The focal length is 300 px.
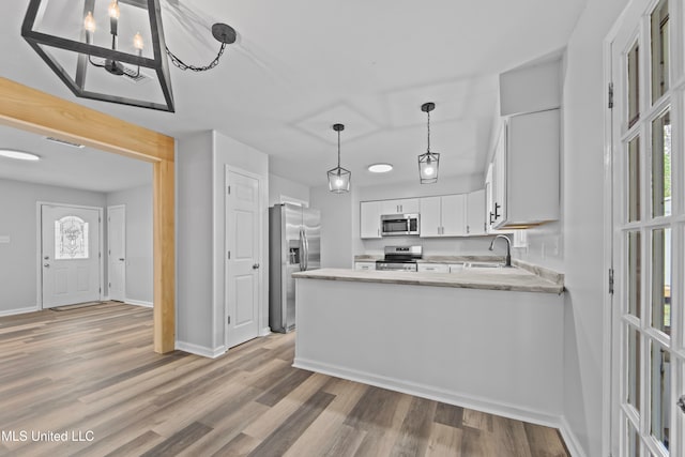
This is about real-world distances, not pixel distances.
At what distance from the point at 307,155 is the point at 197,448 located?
3.33m

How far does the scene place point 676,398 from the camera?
838 millimetres

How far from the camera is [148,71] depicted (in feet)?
6.81

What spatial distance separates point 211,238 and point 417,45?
2625 millimetres

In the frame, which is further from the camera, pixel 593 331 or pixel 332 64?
pixel 332 64

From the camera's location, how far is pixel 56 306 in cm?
571

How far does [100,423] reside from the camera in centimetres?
197

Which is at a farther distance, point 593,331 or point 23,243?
point 23,243

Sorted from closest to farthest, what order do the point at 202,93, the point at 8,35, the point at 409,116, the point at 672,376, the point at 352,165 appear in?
the point at 672,376, the point at 8,35, the point at 202,93, the point at 409,116, the point at 352,165

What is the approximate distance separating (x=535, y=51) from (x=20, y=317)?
7.66 meters

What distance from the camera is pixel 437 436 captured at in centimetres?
182

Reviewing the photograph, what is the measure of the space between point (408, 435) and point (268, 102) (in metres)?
2.68

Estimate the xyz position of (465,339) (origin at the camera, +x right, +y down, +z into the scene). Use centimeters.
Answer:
(88, 80, 214)

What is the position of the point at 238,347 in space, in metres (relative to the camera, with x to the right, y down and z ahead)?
(-1.19, 1.36, 3.40)

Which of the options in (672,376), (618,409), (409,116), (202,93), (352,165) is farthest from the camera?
(352,165)

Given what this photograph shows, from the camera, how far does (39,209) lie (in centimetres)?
555

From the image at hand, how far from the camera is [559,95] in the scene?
6.41ft

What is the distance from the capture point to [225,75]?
215cm

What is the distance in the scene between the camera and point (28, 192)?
17.8 ft

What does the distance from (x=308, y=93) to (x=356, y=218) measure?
12.8 ft

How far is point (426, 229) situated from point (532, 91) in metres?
3.69

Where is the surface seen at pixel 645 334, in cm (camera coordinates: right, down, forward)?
(102, 36, 100)

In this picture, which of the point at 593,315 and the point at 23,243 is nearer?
the point at 593,315
